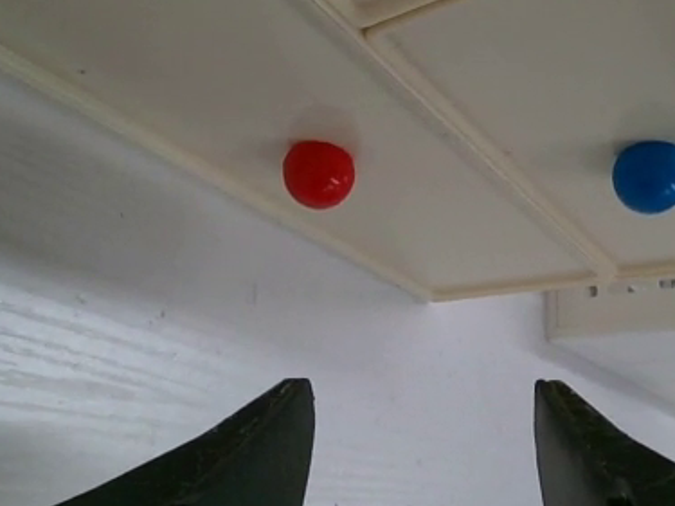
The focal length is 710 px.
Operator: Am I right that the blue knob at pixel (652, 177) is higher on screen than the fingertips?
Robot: Yep.
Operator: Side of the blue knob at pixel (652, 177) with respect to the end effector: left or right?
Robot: The side of the gripper that the blue knob at pixel (652, 177) is on is the right.
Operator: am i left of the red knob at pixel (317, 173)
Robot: nope
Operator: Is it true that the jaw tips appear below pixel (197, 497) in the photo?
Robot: Nope.
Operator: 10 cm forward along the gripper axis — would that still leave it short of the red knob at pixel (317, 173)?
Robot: nope
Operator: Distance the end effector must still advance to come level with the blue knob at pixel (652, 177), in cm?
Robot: To be level with the blue knob at pixel (652, 177), the gripper must still advance 5.3 cm.
